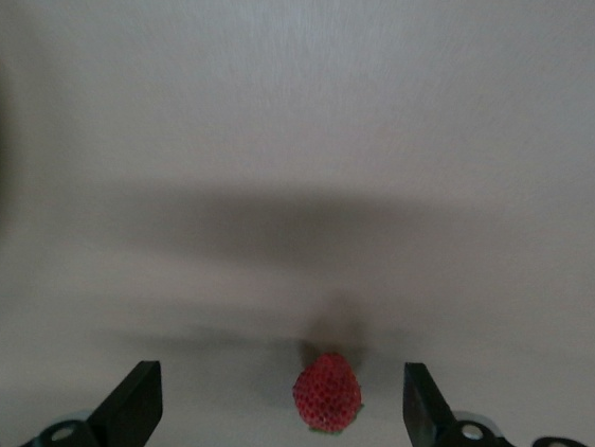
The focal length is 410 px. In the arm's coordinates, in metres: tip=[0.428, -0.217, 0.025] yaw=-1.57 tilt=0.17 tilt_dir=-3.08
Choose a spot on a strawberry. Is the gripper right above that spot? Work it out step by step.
Strawberry: pixel (325, 391)
Where the gripper would land: (286, 331)
Offset right in the image ≈ 0.017 m
Offset up in the image ≈ -0.014 m
Image right, in the arm's axes = (cos(yaw), sin(yaw)) = (cos(-1.57), sin(-1.57)) = (0.001, -1.000)
Image up, in the arm's axes = (-sin(yaw), cos(yaw)) = (1.000, 0.001)
Move = offset right · image right + offset up · image up = 0.017 · (0.001, -1.000) + (-0.014) · (1.000, 0.001) = (-0.014, -0.017) m
Goal = tip + move = (0.428, -0.217) + (-0.014, -0.017) = (0.414, -0.234) m
Length of the move = √((-0.014)² + (-0.017)²) = 0.022 m
Lined up (within 0.02 m)? 0.022 ≥ 0.02, so no
